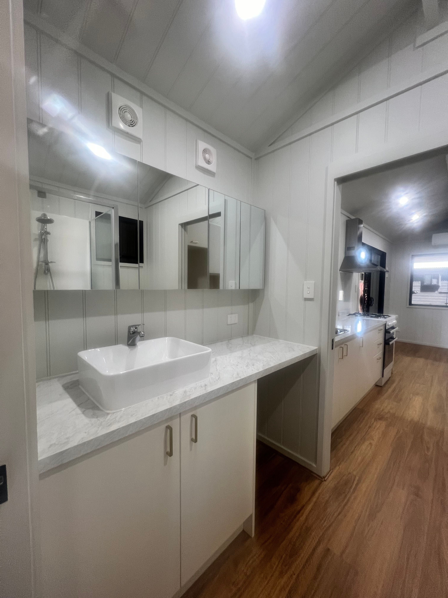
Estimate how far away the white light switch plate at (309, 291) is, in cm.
170.4
